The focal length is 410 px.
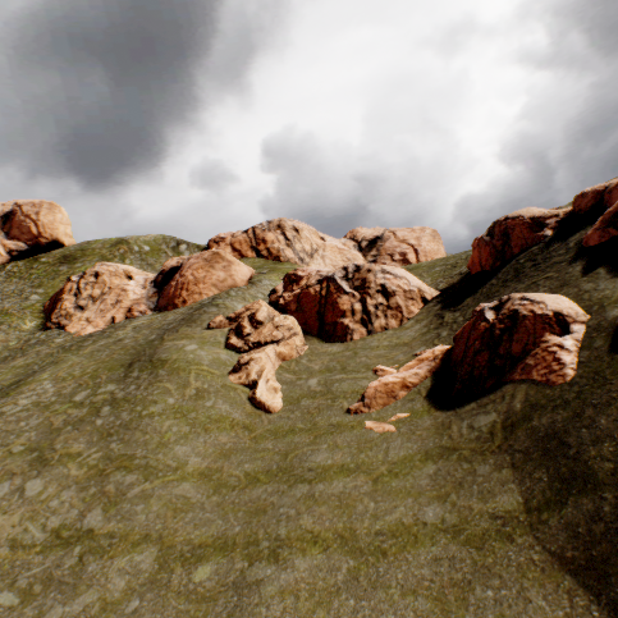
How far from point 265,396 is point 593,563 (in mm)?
15694

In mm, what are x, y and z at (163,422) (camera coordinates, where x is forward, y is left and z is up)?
(19939, 6804, -5319)

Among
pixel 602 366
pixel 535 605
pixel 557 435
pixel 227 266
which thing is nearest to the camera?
pixel 535 605

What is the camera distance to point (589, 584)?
7619mm

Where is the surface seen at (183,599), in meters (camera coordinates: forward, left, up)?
(11.15, 3.22, -7.51)

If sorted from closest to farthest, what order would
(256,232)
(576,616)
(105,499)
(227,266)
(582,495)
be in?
(576,616) < (582,495) < (105,499) < (227,266) < (256,232)

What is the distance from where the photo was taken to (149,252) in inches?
2556

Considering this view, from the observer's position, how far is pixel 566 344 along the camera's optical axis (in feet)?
44.5

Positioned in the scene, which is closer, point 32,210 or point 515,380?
point 515,380

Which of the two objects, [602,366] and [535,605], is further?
[602,366]

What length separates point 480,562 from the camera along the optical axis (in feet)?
30.0

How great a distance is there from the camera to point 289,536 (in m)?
12.1

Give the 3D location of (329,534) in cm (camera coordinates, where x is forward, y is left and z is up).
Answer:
(1168, -60, -627)

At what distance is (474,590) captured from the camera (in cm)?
864

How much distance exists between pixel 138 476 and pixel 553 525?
1457cm

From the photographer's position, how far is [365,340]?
92.1 feet

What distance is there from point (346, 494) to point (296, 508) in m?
1.63

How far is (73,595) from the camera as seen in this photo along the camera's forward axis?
1230 centimetres

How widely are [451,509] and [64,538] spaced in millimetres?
12900

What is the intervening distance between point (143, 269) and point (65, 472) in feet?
153

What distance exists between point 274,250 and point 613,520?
54539 millimetres

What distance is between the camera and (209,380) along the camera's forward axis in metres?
22.8

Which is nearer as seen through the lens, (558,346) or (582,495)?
(582,495)
